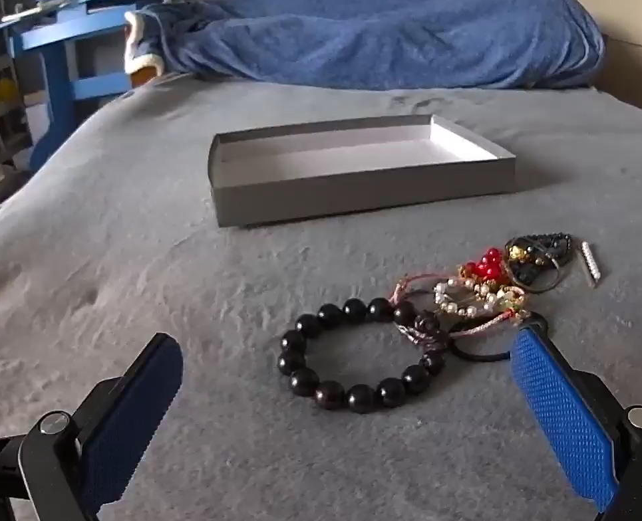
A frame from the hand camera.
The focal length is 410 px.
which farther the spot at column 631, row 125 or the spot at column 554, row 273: The spot at column 631, row 125
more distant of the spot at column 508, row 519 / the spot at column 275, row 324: The spot at column 275, row 324
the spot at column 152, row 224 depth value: 13.8 inches
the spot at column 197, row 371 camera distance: 8.2 inches
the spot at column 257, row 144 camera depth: 19.2 inches
